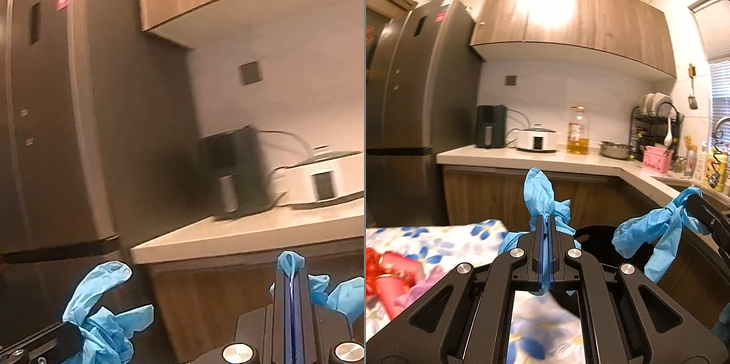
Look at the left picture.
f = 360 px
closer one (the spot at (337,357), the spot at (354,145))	The spot at (337,357)
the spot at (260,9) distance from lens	1.22 metres
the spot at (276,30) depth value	1.35 metres
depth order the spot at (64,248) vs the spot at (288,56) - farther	The spot at (288,56)
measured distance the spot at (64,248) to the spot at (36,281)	0.25 metres
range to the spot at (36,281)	1.20 metres
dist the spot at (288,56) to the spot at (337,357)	1.42 metres
